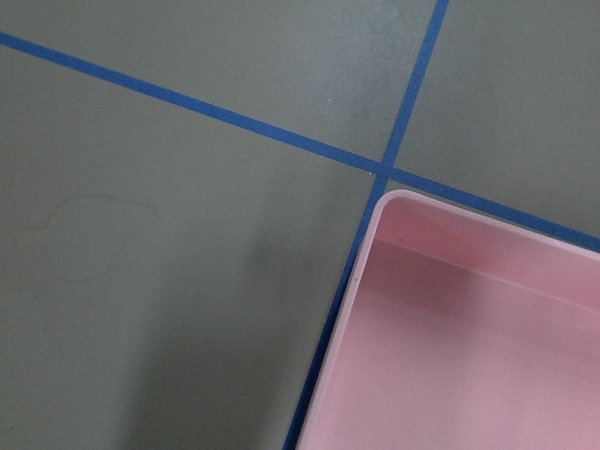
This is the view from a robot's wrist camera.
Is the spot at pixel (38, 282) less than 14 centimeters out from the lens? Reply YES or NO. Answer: NO.
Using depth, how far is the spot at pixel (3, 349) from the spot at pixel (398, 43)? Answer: Around 38.6 centimeters.
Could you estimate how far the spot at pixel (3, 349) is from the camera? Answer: Around 31.6 centimeters.
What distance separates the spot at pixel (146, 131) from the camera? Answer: Around 34.3 centimeters.
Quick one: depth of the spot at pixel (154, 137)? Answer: Around 34.3 centimeters.
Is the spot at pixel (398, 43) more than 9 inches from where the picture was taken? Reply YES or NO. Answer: YES.
